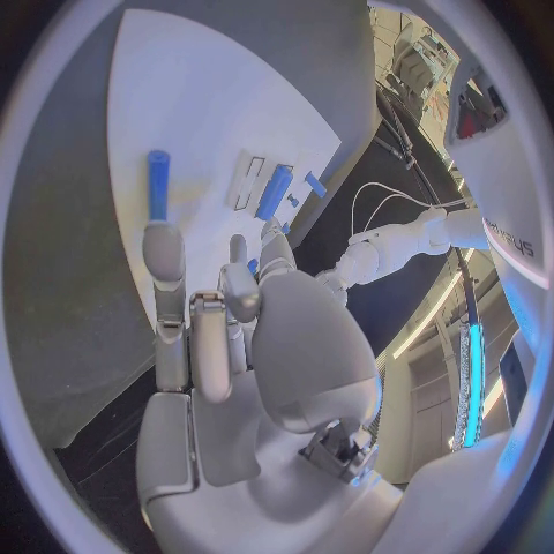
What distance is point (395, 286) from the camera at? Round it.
91 centimetres
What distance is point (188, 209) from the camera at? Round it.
12 centimetres
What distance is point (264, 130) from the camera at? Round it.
12 centimetres
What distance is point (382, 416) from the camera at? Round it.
121 centimetres
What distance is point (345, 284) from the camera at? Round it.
37 centimetres
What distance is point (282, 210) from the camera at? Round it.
29 centimetres
